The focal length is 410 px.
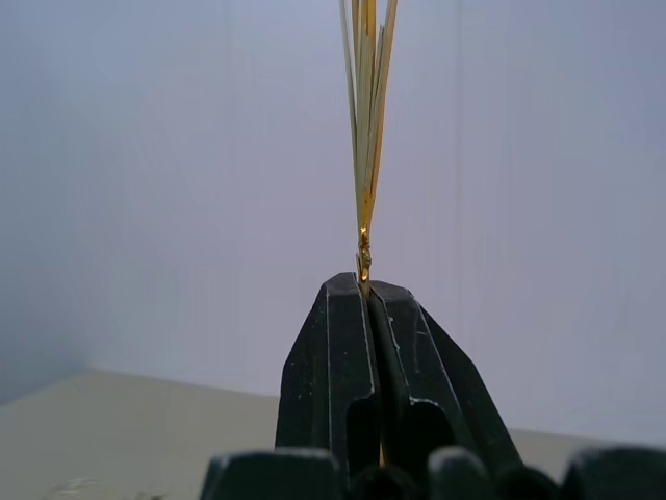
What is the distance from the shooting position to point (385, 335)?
0.231 feet

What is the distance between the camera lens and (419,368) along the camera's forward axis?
6.3 centimetres

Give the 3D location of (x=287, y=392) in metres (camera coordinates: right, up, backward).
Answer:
(-0.006, -0.022, -0.062)

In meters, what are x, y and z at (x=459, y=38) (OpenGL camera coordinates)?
(0.184, 0.296, -0.575)

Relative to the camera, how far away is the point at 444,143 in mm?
600

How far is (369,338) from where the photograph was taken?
6.9cm

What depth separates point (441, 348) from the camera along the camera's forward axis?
68 mm

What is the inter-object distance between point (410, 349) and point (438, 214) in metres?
0.57

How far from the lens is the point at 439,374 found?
0.06 meters

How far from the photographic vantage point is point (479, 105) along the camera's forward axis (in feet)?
1.91

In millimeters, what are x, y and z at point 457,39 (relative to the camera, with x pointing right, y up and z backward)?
(182, 295, -576)

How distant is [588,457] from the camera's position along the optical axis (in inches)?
1.88

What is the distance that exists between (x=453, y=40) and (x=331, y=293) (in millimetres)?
608

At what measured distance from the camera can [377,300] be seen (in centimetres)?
7.9
